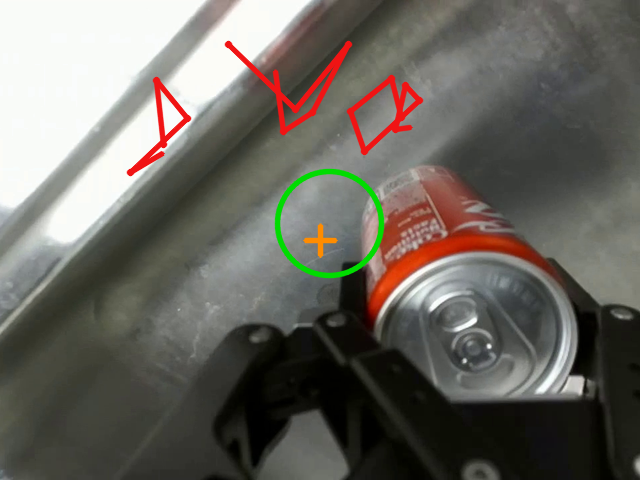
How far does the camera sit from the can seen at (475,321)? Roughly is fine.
roughly 13cm
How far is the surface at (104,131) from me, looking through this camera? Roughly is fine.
roughly 16cm
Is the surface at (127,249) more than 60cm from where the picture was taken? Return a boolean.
false
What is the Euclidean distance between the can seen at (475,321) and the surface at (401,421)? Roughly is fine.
roughly 6cm
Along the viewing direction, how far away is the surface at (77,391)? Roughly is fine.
roughly 29cm
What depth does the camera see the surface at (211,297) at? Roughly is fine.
roughly 33cm
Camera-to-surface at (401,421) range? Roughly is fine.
roughly 8cm
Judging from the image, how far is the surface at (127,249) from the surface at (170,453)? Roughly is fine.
roughly 24cm
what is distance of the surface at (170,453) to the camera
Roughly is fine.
roughly 8cm
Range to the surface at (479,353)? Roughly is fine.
roughly 13cm
